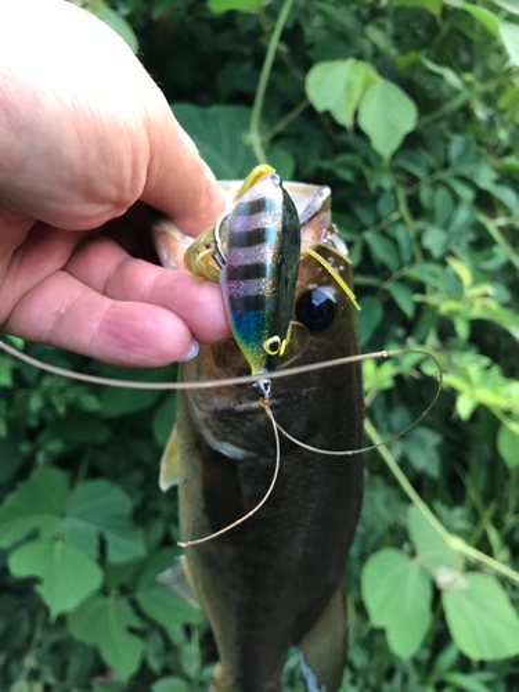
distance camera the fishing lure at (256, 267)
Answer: 16.0 centimetres
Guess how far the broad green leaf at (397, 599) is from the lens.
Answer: 35.1 centimetres
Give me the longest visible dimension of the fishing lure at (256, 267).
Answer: 6.6 centimetres
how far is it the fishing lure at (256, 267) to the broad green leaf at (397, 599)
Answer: 27.2 centimetres
